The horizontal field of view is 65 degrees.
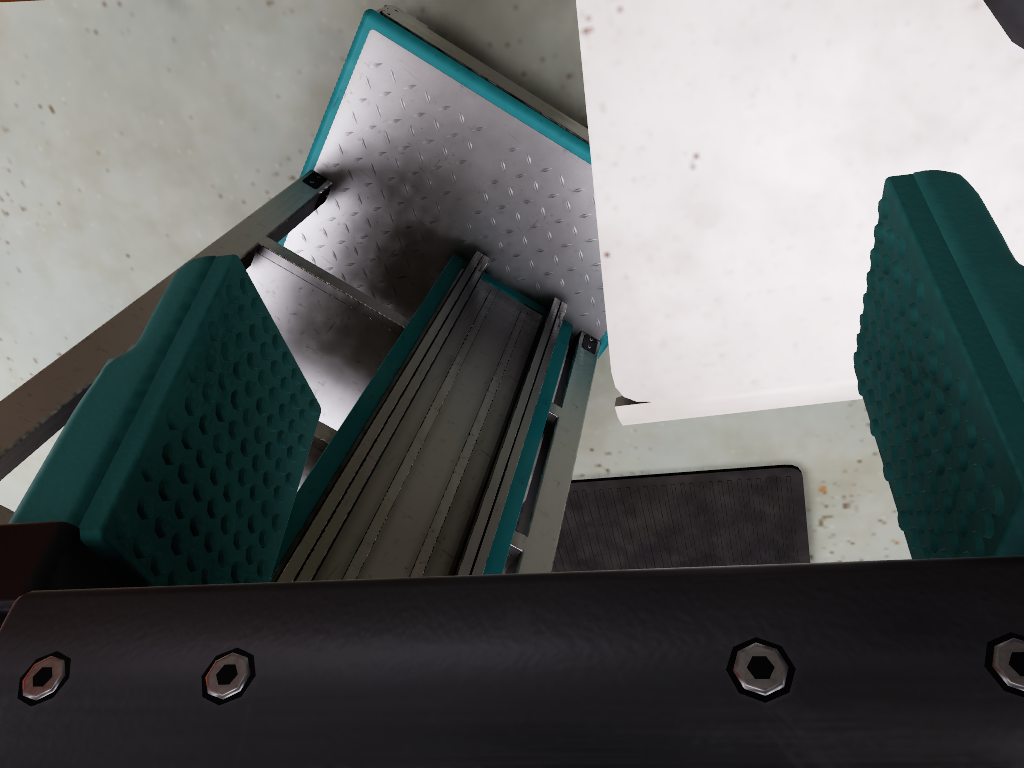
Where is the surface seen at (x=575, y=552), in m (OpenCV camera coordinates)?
(0.137, 0.362, 1.725)

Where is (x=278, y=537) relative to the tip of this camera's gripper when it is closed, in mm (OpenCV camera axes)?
(-46, 37, 1)

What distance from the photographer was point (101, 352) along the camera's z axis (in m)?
0.779

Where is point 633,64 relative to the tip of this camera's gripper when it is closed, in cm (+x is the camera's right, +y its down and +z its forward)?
(6.4, -17.4, 33.6)

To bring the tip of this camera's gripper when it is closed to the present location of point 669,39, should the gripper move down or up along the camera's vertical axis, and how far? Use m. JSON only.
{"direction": "up", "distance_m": 0.184}

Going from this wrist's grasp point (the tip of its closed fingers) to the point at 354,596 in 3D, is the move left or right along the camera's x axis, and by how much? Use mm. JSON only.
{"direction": "left", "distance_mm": 21}

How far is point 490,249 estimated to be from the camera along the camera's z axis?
49.14 inches

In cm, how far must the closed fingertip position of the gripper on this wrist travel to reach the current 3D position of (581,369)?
107.5

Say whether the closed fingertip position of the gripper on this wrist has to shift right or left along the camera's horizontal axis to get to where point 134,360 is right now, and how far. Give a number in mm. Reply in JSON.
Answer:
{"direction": "left", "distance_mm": 59}

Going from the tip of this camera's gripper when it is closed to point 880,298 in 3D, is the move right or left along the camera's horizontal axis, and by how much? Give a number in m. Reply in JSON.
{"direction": "right", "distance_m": 0.046}

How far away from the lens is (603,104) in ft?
1.582

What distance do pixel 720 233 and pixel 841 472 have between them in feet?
3.717

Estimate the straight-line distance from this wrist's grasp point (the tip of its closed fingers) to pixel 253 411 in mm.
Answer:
51

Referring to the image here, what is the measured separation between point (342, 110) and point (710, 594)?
47.98 inches

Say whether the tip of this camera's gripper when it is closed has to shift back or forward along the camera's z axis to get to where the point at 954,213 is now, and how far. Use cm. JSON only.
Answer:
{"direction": "back", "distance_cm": 3.1}

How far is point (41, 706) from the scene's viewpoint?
69 mm

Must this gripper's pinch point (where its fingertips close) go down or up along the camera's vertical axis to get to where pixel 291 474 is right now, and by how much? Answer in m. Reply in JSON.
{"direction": "down", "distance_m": 0.027}

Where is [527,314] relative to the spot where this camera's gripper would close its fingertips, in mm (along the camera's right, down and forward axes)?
(17, -95, 1105)

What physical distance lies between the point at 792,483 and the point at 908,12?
1.207 metres

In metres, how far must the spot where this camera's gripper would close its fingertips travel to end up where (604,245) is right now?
0.410
